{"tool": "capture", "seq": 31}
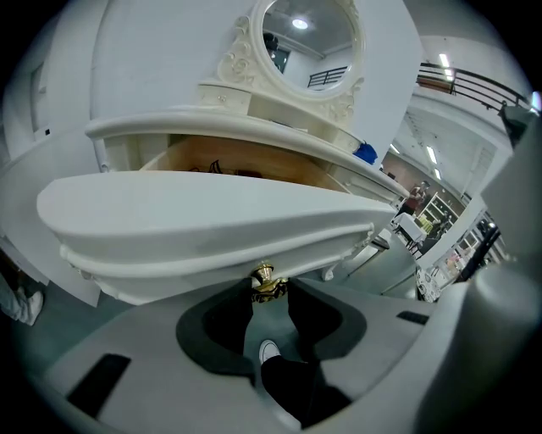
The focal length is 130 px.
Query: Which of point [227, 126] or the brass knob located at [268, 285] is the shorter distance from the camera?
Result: The brass knob located at [268, 285].
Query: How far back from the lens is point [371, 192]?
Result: 0.336 m.
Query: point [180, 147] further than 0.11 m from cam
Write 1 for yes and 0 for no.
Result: 1
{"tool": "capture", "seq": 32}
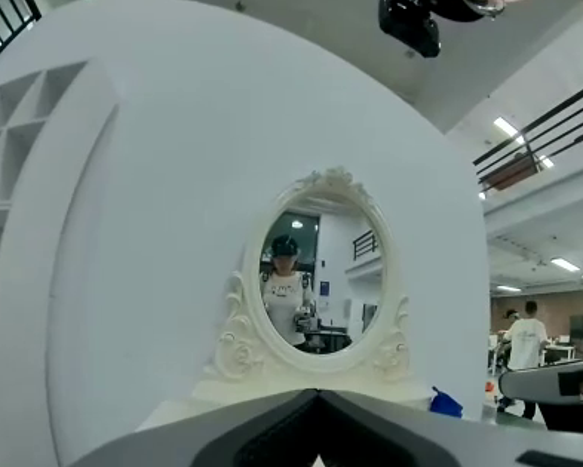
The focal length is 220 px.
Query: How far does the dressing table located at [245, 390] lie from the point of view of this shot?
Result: 0.510 m.
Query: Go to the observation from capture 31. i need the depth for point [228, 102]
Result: 0.310 m.
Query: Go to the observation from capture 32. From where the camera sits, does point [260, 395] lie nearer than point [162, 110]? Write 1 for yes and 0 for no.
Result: 1
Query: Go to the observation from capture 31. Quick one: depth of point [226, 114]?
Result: 0.131 m.
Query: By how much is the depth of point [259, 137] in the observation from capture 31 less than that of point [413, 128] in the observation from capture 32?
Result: 0.926 m.
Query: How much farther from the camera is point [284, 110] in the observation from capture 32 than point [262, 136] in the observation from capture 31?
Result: 0.778 m.
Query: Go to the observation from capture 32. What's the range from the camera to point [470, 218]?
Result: 0.982 m.
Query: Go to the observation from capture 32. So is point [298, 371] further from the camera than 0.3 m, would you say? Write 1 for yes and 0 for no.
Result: 1
